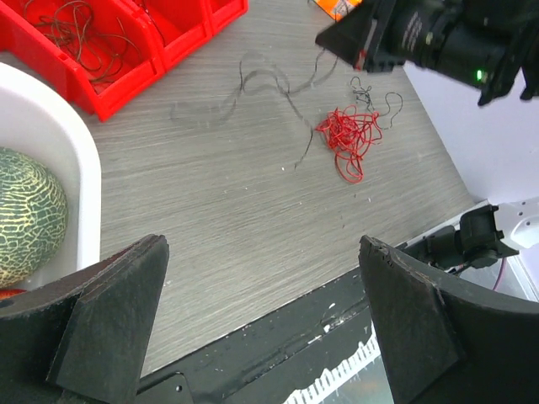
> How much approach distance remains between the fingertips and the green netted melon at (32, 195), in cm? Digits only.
8.5
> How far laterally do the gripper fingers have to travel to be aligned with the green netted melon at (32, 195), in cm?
17.9 left
